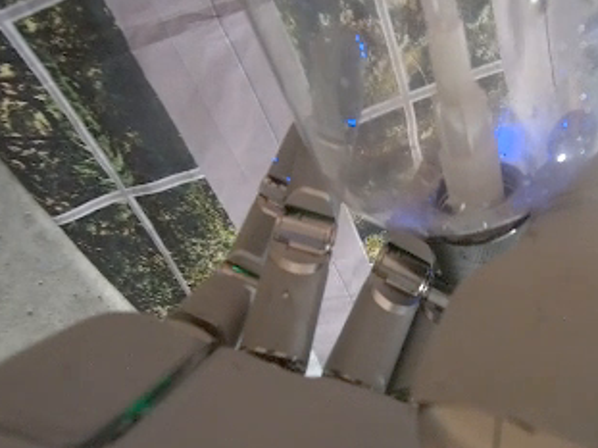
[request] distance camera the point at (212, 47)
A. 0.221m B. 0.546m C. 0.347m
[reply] B
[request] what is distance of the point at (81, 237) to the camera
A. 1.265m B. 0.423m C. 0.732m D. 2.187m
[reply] C
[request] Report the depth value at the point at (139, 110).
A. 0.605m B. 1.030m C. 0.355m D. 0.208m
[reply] A
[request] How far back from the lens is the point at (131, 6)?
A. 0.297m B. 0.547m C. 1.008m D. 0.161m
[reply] B
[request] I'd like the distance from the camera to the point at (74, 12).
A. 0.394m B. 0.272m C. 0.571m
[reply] C
